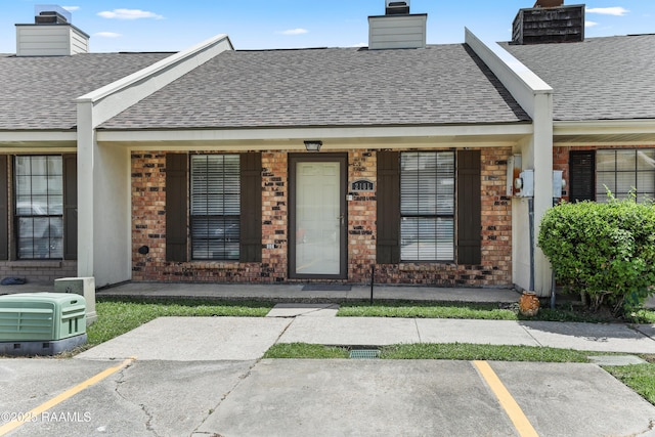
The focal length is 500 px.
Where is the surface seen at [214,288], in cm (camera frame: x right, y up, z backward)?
(-200, -123, -878)

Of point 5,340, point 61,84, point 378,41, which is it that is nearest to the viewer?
point 5,340

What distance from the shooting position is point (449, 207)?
8.96m

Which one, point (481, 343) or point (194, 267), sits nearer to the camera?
point (481, 343)

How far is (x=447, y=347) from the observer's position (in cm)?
546

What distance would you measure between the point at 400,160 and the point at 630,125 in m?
3.60

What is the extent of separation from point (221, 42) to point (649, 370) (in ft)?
39.9

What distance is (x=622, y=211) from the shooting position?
6.47m

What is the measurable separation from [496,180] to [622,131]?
205cm

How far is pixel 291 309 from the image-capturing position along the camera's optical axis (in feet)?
24.7

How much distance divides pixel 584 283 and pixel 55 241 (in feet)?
30.7

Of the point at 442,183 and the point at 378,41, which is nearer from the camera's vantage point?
the point at 442,183

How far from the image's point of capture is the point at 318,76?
10.8 metres

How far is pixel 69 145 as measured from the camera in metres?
9.30

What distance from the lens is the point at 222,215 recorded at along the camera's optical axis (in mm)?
9383

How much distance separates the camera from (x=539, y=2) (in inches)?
518

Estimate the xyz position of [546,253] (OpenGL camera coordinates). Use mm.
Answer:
(3121, -497, -7078)

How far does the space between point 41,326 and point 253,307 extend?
2.99m

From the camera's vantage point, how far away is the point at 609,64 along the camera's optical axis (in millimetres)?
10289

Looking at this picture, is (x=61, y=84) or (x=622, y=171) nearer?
(x=622, y=171)

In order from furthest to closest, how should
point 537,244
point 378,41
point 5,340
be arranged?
1. point 378,41
2. point 537,244
3. point 5,340

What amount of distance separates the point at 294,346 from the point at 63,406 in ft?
7.77

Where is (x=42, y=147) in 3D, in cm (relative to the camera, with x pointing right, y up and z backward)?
(-550, 136, -956)
